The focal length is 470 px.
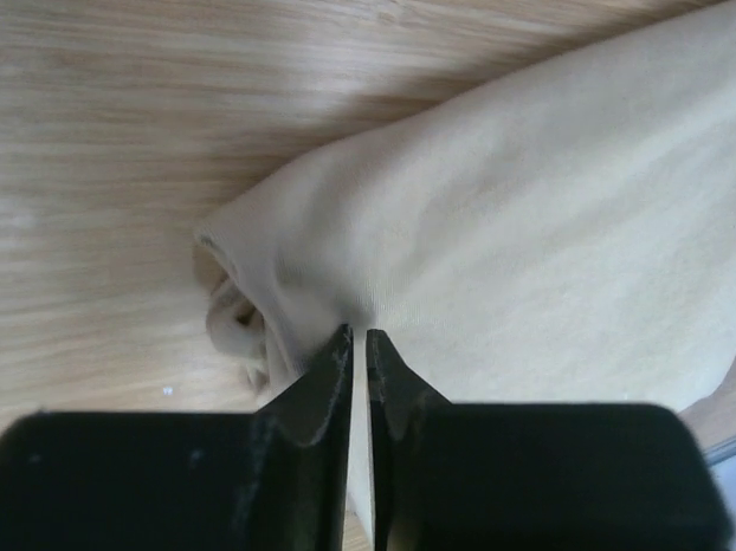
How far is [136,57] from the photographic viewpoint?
0.097 metres

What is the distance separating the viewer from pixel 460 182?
0.140 m

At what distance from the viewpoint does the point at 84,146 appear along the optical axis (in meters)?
0.103

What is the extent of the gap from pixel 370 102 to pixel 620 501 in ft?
0.371

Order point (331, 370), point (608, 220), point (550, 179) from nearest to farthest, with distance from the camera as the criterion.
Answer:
point (331, 370), point (550, 179), point (608, 220)

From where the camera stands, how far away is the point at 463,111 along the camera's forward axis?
131 mm

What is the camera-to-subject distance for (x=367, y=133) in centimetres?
12.7

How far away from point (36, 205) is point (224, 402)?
92 mm

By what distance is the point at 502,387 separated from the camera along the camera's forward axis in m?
0.206

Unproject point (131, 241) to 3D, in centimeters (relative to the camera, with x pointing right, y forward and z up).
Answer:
(-6.1, 12.0, 0.9)

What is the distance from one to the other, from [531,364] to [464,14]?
0.146 m

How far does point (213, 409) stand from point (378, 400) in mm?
103

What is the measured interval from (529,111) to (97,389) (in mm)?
156

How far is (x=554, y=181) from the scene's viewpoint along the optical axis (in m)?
0.152

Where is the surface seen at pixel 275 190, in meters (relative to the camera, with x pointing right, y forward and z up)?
(-0.024, 0.123, 0.022)

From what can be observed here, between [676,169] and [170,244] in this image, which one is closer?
[170,244]

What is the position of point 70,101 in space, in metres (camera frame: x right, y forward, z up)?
(-0.062, 0.097, 0.036)

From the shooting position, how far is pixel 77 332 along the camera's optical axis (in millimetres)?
129

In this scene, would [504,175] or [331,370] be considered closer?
[331,370]

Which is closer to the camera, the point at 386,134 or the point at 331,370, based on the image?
the point at 331,370

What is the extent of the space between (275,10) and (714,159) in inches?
6.95

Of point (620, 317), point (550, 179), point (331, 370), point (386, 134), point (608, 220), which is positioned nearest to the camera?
point (331, 370)

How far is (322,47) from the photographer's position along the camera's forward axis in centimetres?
11.1
